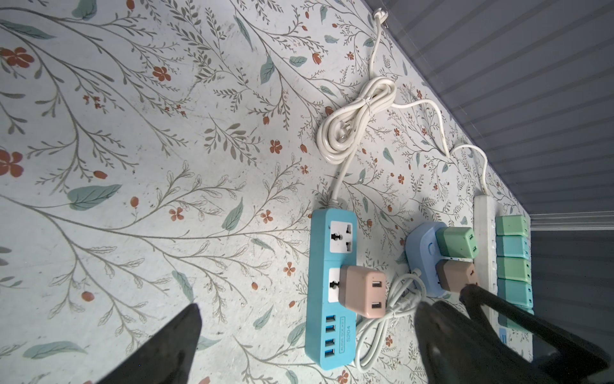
[INFO] 3D distance between the plug @ (363, 282) and the floral-printed table covering @ (167, 176): 211 millimetres
[INFO] the plug @ (363, 282) est. width: 50 millimetres
[INFO] distance from camera to the plug @ (363, 282): 216 millimetres
